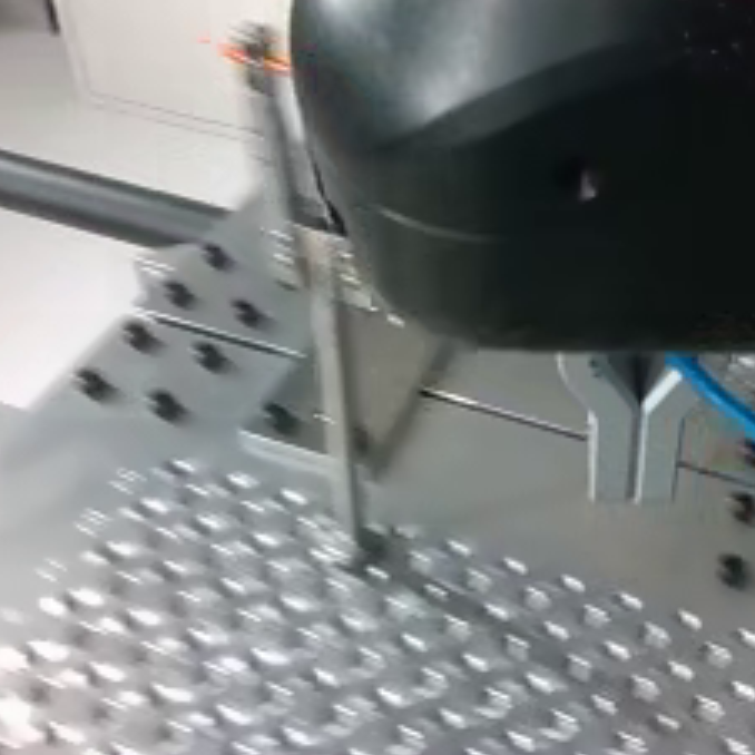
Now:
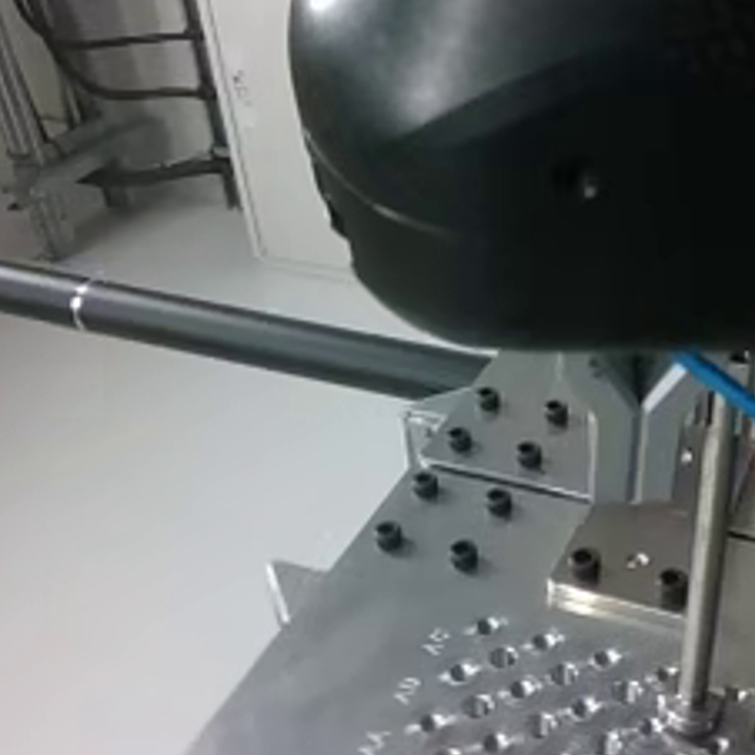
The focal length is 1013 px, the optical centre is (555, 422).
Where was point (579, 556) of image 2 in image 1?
[272, 409]
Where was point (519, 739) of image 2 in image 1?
[189, 566]
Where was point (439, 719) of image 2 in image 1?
[116, 548]
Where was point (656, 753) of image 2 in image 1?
[310, 579]
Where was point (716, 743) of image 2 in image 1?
[367, 572]
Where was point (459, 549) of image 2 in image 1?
[159, 397]
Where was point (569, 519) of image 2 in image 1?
[271, 373]
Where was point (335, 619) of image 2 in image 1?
[28, 457]
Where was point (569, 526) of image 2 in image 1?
[269, 380]
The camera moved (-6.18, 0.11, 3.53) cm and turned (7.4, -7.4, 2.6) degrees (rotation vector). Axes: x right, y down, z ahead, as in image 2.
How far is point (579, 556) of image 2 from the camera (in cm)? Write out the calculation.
In image 1: (272, 409)
Lens distortion: small
Corrected for the turn = (272, 409) rotated by (-7.4, 7.4, -2.6) degrees = (410, 549)
Parallax in x = 410 − 579 = -169 px
Pixels from centre = 410 − 555 = -145 px
Depth = (focal length × move right − pixels from centre × move ahead) / parallax = (1013 × (-6.18) − (-145) × 3.53) / (-169) = (-6260.34 − (-511.85)) / (-169) = -5748.49 / (-169) = 34.0 cm
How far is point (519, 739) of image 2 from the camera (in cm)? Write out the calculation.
In image 1: (189, 566)
Lens distortion: small
Corrected for the turn = (189, 566) rotated by (-7.4, 7.4, -2.6) degrees = (333, 708)
Parallax in x = 333 − 519 = -186 px
Pixels from centre = 333 − 555 = -222 px
Depth = (focal length × move right − pixels from centre × move ahead) / parallax = (1013 × (-6.18) − (-222) × 3.53) / (-186) = (-6260.34 − (-783.66)) / (-186) = -5476.68 / (-186) = 29.4 cm
